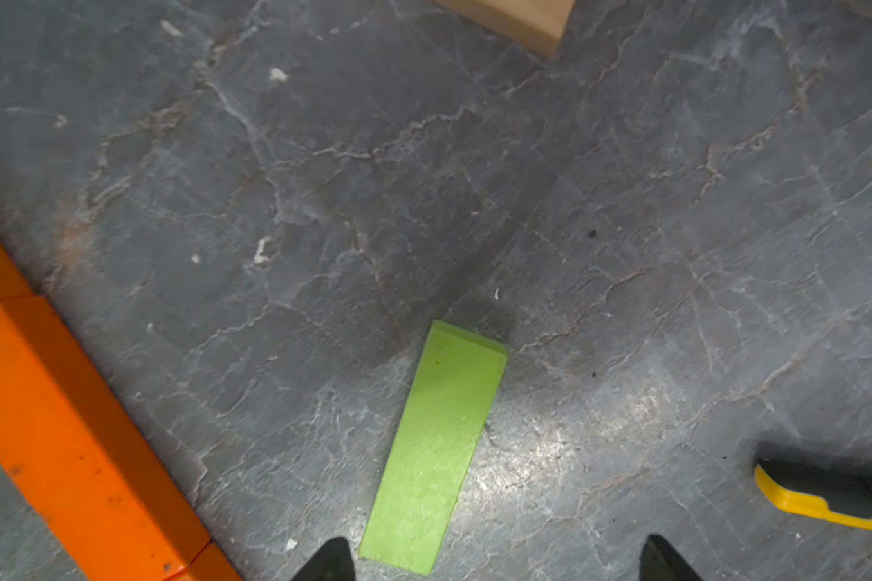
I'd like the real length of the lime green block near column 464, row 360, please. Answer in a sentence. That's around 3.0 inches.
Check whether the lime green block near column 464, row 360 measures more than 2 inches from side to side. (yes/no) no
